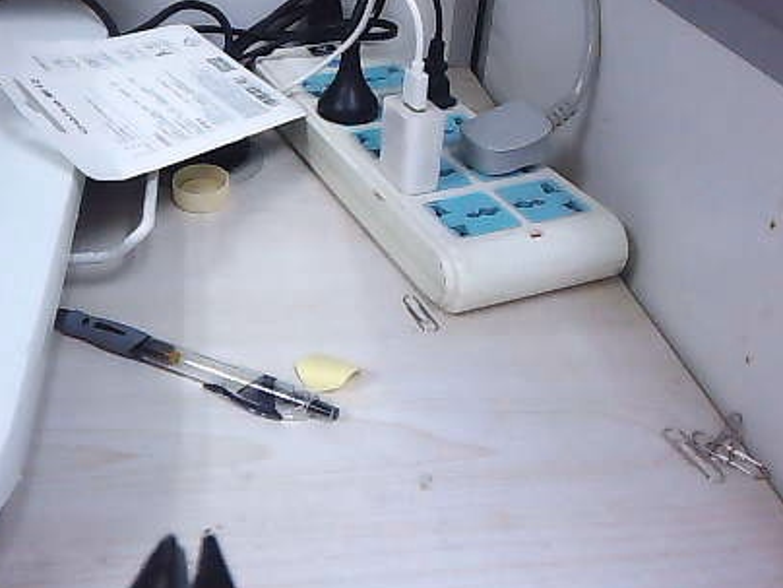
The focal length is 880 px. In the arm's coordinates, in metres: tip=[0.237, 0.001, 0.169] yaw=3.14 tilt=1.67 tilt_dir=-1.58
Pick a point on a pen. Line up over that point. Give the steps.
Pen: pixel (194, 367)
Where the gripper would land: below the picture
Error right in the picture ≈ -0.029 m
Error up in the picture ≈ 0.238 m
Picture right, in the arm's axes = (cos(yaw), sin(yaw)) = (cos(3.14), sin(3.14)) = (-1.000, 0.002)
Picture up, in the arm's axes = (-sin(yaw), cos(yaw)) = (-0.002, -1.000)
Move = error right × picture right + error up × picture up = -0.029 × (-1.000, 0.002) + 0.238 × (-0.002, -1.000) = (0.029, -0.238) m
Goal = tip + move = (0.237, 0.001) + (0.029, -0.238) = (0.266, -0.237) m
Distance to move = √(0.029² + (-0.238)²) = 0.240 m
Lined up already (within 0.02 m)? 0.240 ≥ 0.02, so no
